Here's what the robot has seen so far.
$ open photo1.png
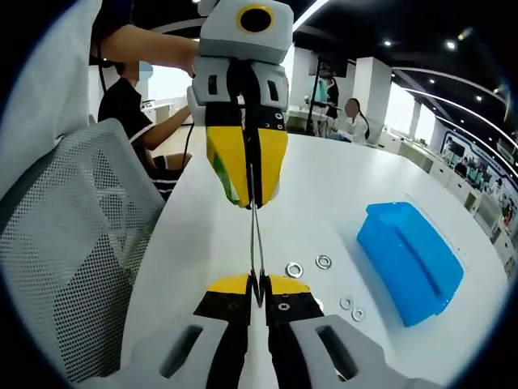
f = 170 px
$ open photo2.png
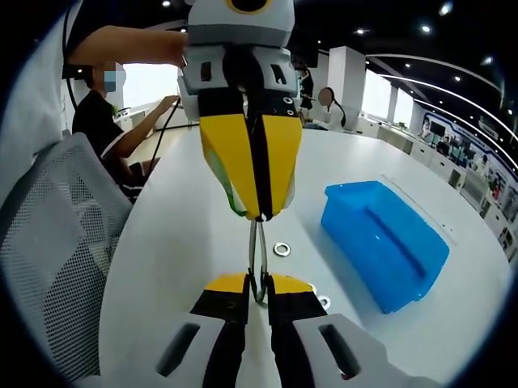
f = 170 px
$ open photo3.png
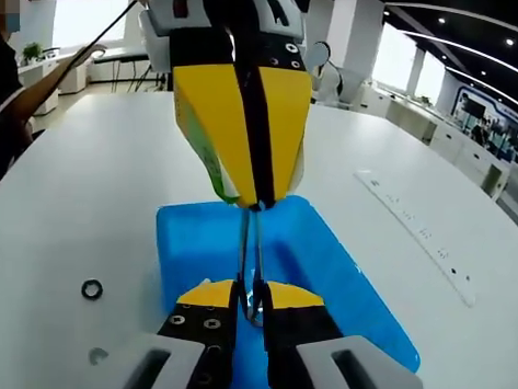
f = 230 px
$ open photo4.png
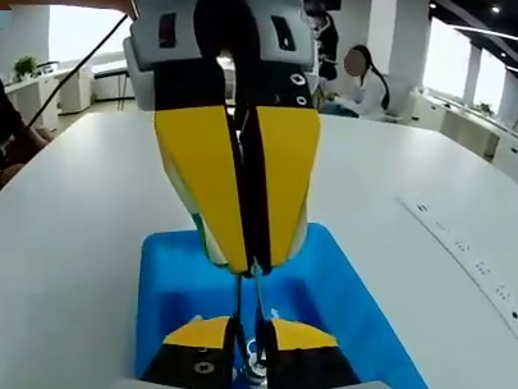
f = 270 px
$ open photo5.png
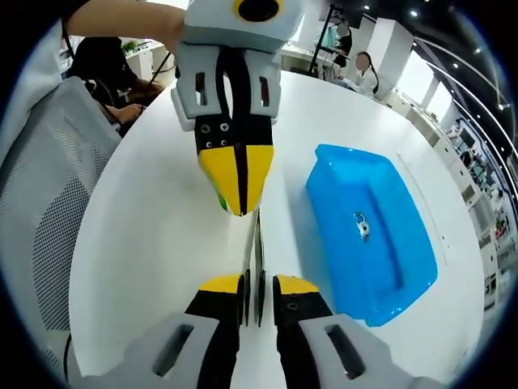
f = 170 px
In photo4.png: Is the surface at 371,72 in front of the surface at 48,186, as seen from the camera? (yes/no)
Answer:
no
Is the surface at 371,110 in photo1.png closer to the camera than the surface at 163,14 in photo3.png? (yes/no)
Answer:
no
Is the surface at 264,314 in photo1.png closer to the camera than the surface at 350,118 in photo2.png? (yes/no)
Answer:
yes
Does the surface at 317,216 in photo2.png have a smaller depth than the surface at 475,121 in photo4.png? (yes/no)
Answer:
yes
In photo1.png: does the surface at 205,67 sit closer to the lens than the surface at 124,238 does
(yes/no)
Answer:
yes
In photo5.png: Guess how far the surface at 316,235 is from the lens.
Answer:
roughly 0.161 metres
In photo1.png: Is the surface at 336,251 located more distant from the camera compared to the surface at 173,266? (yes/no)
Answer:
yes
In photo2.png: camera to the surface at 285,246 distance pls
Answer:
roughly 0.187 metres
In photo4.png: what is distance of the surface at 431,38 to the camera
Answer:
roughly 3.625 metres
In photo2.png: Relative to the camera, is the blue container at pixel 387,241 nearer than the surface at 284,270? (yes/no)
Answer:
no
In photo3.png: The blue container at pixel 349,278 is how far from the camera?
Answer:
roughly 0.144 metres
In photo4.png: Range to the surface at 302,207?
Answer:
roughly 0.075 metres
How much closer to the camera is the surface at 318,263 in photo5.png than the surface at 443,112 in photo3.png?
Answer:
4.146 metres
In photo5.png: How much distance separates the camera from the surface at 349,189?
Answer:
roughly 0.202 metres
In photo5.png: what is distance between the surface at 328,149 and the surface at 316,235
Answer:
roughly 0.086 metres
